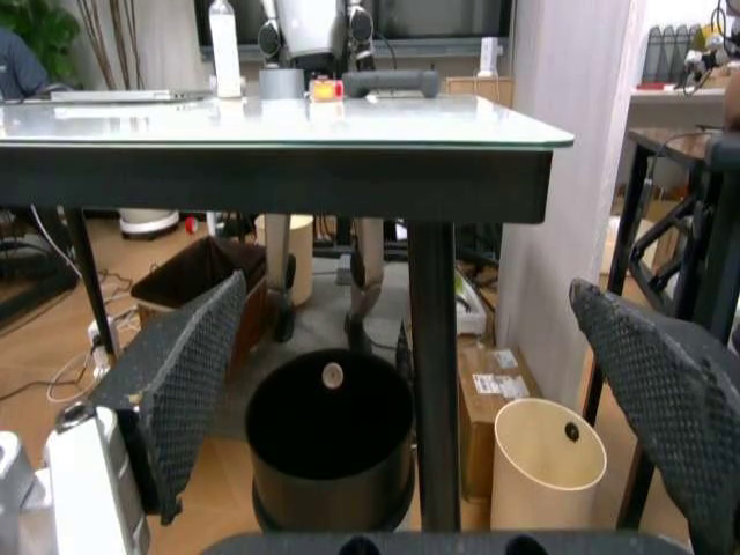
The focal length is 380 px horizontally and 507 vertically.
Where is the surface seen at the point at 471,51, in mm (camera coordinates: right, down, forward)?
(630, -1027, 2236)

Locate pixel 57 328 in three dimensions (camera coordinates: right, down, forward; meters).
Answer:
(-1.441, 0.173, 1.727)

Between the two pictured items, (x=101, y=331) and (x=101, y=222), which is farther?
(x=101, y=222)

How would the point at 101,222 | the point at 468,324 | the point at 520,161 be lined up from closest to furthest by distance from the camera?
the point at 520,161 → the point at 468,324 → the point at 101,222

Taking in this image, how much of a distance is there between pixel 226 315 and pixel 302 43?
1091mm

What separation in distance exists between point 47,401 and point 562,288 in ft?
5.57

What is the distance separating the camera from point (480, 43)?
86.90 inches

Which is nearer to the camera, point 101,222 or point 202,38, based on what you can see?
point 202,38

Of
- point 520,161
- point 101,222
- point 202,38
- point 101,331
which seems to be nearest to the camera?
point 520,161

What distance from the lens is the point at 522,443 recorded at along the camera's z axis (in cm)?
90.1

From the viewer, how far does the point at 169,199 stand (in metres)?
0.31

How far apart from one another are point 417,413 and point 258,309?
103.8cm

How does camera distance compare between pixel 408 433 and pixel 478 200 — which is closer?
pixel 478 200

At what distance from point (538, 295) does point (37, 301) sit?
2.30 meters

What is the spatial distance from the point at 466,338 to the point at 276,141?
1434 millimetres

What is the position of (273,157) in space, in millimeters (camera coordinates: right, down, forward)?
(-68, -67, 274)

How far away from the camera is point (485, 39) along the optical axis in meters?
2.15

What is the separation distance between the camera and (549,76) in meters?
0.94

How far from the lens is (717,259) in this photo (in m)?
0.47

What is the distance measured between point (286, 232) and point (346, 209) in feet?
2.93

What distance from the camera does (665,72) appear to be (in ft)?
7.14

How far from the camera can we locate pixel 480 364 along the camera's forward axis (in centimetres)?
110.2

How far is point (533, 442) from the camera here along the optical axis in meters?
0.90
